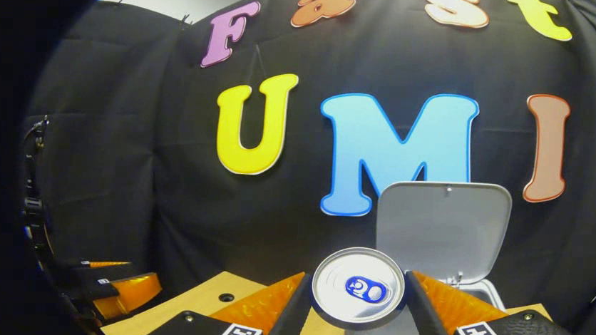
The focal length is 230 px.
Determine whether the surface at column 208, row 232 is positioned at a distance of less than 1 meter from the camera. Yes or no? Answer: Yes.
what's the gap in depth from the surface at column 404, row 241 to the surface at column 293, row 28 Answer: 0.302 meters.
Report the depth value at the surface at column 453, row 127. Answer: 0.377 meters.
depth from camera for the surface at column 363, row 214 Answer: 0.467 meters.
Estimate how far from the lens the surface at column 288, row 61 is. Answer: 0.575 meters.
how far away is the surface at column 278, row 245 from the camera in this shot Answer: 0.609 meters.
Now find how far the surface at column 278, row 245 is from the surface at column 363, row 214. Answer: 0.280 meters.
